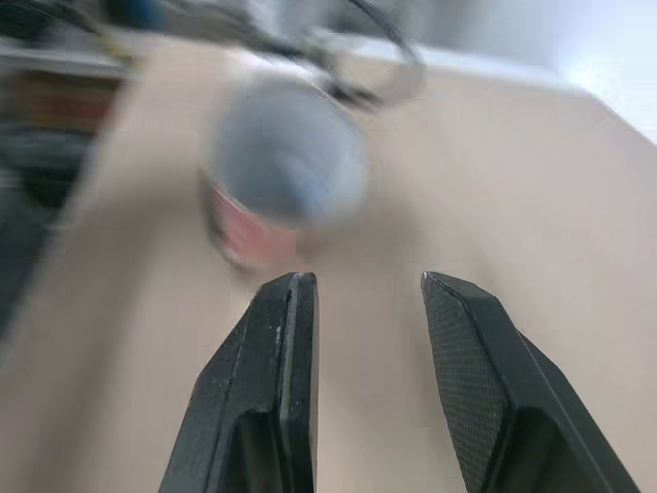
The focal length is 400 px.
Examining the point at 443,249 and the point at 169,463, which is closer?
the point at 169,463

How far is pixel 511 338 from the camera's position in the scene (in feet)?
0.22

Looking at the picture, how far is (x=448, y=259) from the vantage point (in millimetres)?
334

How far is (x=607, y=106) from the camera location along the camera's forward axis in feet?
2.21

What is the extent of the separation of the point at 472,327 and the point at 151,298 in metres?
0.23

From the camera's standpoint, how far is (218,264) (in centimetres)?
28.4

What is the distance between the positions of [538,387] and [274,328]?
4.3 centimetres

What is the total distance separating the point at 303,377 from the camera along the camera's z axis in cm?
6.2

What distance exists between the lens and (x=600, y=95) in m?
0.68

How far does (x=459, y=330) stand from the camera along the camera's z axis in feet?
0.24

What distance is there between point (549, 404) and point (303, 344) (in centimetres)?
3.9

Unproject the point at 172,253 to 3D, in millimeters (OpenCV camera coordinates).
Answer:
(-111, 3, 286)

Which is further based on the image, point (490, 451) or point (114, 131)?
point (114, 131)

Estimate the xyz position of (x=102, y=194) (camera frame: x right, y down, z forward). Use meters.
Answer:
(-0.181, -0.044, 0.320)

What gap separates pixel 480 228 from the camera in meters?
0.38

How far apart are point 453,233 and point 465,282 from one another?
0.29m

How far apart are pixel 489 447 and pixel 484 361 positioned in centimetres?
1.3

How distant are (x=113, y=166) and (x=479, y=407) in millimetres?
364

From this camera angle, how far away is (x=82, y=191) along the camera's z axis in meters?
0.32

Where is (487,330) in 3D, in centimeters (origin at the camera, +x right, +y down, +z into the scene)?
(2.7, 1.4, 6.9)
